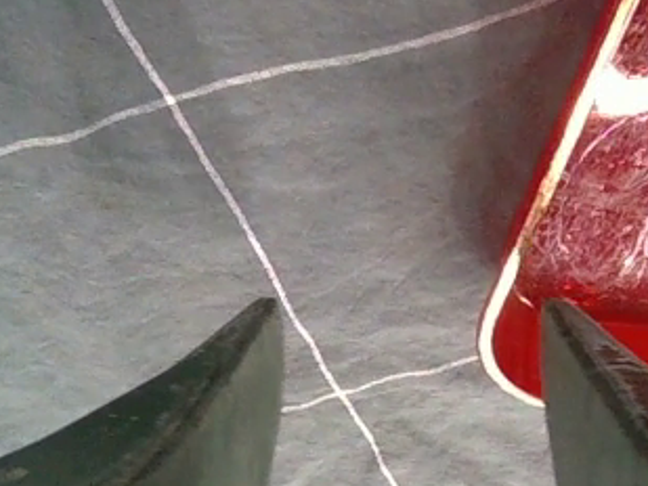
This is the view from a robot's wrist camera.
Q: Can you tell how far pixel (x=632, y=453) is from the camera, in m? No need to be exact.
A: 0.08 meters
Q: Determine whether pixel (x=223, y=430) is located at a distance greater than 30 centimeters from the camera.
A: no
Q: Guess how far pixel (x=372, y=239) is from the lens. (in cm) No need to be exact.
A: 16 centimeters
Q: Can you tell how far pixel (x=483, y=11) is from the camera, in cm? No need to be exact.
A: 12 centimeters
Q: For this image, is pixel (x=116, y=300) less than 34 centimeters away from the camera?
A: yes
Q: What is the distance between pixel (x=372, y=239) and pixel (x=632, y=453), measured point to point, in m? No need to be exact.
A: 0.08 meters
